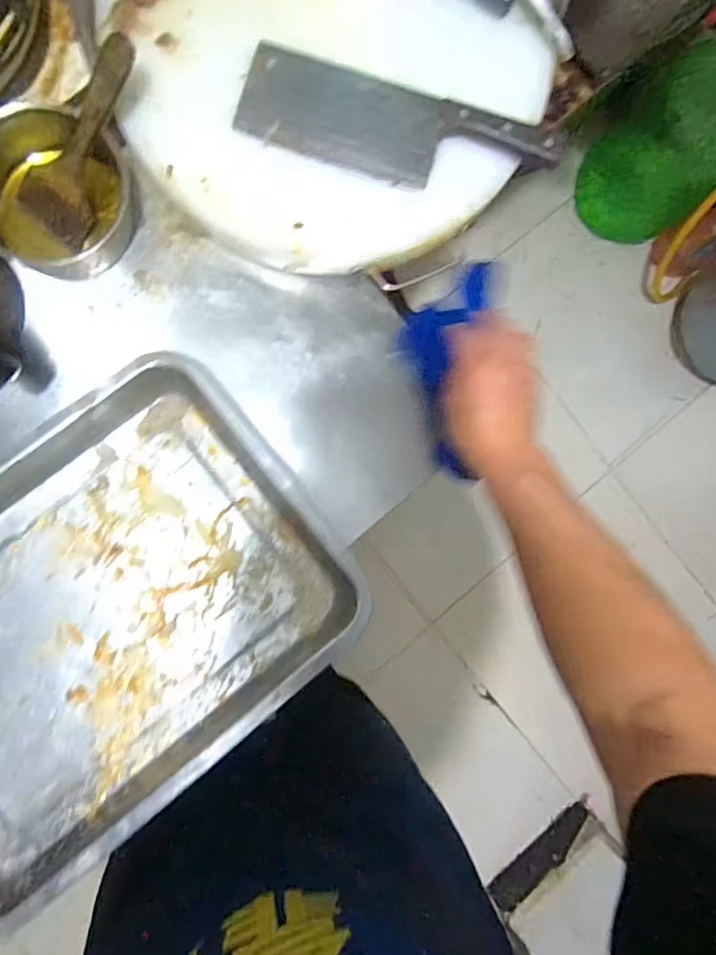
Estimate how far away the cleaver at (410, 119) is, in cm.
51.0
